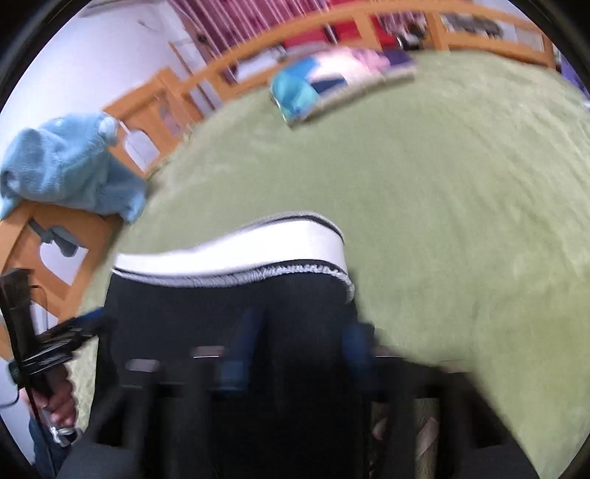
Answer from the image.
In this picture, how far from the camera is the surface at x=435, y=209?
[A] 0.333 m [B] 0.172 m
[B]
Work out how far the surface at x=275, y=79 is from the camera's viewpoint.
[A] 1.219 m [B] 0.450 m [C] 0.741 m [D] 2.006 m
[B]
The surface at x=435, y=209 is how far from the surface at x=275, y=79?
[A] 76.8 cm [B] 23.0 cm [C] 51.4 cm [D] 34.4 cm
[C]
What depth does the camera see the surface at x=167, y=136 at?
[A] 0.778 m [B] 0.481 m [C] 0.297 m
[A]
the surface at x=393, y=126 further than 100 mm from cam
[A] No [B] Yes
[B]
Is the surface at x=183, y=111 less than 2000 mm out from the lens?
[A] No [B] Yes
[B]
